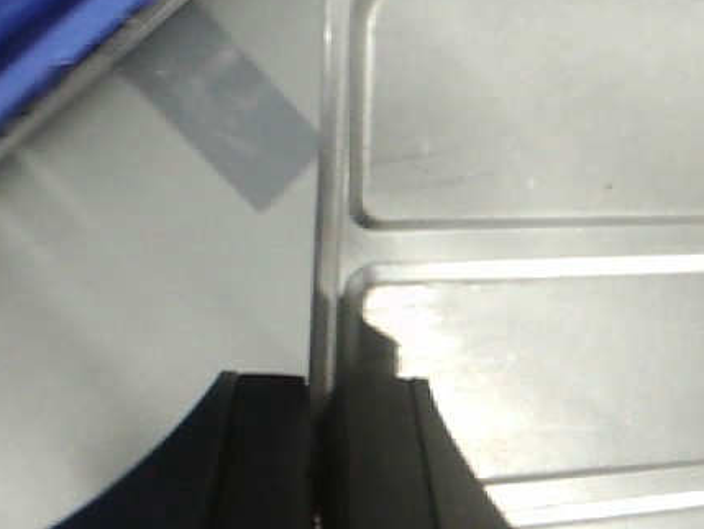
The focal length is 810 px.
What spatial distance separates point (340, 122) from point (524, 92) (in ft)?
0.107

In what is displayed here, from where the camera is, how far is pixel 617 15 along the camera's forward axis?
140 millimetres

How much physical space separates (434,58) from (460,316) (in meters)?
0.043

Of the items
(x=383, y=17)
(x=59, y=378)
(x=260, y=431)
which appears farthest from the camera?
(x=59, y=378)

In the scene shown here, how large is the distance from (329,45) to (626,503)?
99mm

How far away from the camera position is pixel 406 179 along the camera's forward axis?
135 millimetres

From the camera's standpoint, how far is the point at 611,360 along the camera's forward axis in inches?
5.72

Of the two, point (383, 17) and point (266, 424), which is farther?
point (383, 17)

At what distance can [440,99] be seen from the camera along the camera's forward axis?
135 millimetres

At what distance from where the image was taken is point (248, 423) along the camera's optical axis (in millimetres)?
97

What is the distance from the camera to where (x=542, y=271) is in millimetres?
141

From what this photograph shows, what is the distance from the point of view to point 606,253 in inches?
5.65

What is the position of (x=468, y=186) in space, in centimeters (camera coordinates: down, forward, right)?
(-1.3, 13.7, 1.9)

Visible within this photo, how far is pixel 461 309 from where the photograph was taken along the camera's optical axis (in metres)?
0.138

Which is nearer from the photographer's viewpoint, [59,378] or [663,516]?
[663,516]

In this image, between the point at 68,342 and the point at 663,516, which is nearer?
the point at 663,516

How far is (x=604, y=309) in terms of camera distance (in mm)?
144

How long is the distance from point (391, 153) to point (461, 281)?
0.080ft

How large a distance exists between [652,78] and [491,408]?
2.49 inches

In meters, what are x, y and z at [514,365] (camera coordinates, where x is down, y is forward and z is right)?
(0.017, 0.142, 0.028)

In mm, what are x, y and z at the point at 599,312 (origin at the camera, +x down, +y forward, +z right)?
(8, 144, 43)

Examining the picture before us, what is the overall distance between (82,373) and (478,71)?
3.138ft

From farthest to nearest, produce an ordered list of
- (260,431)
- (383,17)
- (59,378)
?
(59,378) → (383,17) → (260,431)
